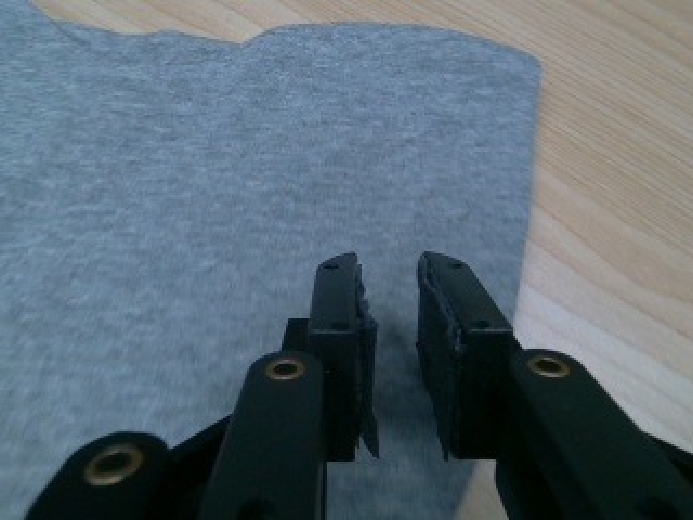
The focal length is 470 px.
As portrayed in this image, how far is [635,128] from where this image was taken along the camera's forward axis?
159 mm

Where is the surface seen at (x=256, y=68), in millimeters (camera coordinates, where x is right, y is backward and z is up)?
(-32, -167, 68)

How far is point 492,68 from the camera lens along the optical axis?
0.557 ft

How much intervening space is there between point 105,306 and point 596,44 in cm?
19.3

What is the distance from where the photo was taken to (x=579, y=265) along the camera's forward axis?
13.8cm

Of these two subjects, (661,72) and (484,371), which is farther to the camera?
(661,72)

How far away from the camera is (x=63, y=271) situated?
0.133 metres

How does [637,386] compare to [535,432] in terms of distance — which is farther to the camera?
[637,386]

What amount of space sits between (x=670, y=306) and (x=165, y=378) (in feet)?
0.463

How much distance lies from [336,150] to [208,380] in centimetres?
8.0

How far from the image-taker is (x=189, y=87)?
0.163 meters

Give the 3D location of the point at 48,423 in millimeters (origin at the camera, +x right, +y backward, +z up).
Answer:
(-73, -115, -40)

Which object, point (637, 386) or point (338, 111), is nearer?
point (637, 386)

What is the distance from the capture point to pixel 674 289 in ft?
0.444

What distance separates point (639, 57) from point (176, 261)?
0.590 ft

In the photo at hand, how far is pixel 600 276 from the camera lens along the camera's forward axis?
13.7 centimetres

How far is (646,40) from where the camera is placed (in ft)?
0.582

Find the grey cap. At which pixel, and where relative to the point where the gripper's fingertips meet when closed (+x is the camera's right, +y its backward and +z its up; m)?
(163, 217), offset (-0.065, -0.030, 0.019)
